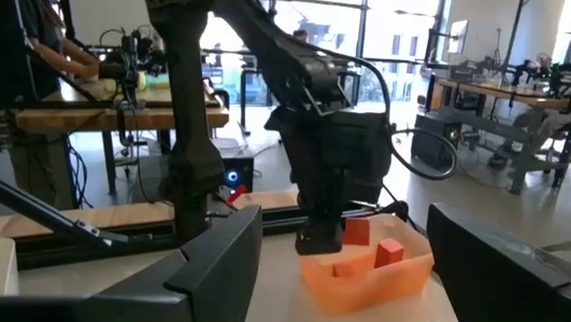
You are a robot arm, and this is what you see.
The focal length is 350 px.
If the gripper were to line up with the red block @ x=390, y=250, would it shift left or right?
Right
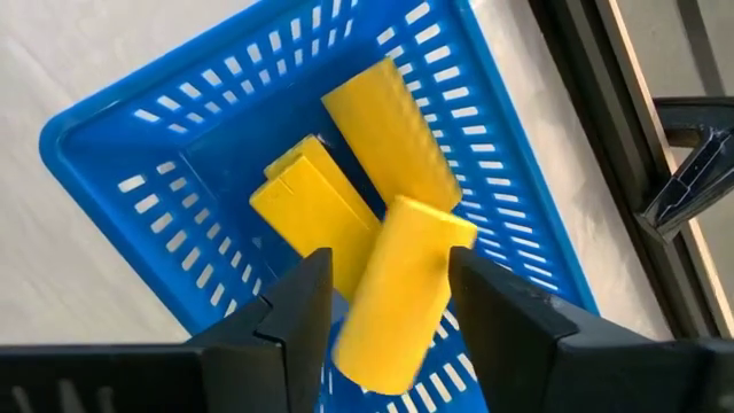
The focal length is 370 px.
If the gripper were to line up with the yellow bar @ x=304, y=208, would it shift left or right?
Left
